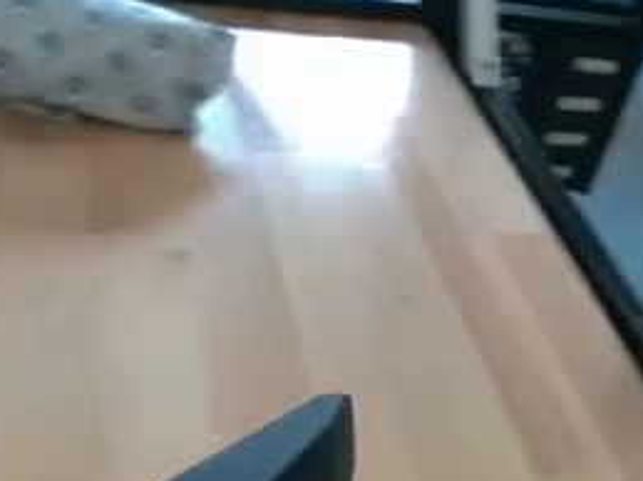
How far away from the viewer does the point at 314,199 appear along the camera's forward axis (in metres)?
0.527

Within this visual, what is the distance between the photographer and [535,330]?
459mm

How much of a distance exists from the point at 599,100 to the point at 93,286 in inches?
23.55

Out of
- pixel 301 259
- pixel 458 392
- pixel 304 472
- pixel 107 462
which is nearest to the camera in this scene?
pixel 304 472

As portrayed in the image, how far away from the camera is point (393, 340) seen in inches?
17.13

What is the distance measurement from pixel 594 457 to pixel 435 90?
1.228 feet

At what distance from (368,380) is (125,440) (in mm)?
119

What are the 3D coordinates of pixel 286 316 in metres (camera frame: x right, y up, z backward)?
(-0.017, -0.041, -0.440)

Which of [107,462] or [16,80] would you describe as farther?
[16,80]

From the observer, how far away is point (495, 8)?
2.494 ft

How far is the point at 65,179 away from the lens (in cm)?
50.5

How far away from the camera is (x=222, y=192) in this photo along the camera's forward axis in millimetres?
518

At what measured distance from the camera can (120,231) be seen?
474 millimetres

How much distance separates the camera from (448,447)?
15.04 inches

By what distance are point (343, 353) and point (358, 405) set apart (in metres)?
0.035

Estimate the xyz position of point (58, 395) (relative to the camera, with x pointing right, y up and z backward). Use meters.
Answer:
(-0.115, -0.070, -0.380)

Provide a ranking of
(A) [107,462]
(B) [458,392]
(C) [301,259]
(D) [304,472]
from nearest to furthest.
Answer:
(D) [304,472] → (A) [107,462] → (B) [458,392] → (C) [301,259]

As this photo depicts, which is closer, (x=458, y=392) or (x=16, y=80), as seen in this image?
(x=458, y=392)

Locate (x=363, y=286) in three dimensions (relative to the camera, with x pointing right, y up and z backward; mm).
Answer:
(26, -27, -467)

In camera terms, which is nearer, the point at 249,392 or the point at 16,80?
the point at 249,392

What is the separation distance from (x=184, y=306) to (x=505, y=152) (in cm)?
29.8

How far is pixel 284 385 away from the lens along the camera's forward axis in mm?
402

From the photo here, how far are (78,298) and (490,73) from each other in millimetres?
408
